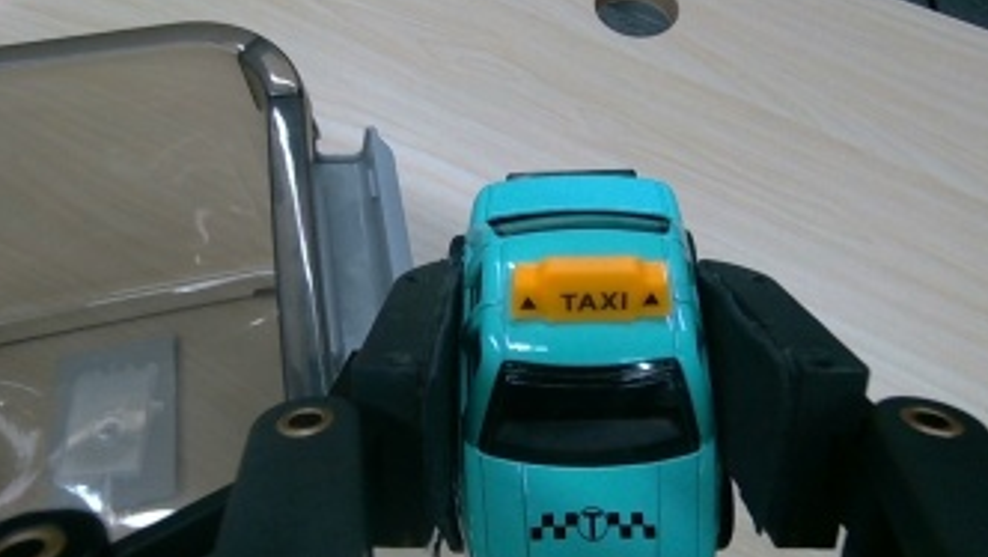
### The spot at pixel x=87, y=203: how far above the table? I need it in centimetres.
6.4

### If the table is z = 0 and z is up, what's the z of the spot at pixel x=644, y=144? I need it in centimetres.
0.0

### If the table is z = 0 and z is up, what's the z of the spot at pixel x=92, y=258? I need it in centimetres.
2.7

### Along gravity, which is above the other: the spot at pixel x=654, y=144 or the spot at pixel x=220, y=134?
spot at pixel x=220, y=134

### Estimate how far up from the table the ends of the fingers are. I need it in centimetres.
17.2

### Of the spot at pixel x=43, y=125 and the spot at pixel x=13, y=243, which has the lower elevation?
spot at pixel x=13, y=243

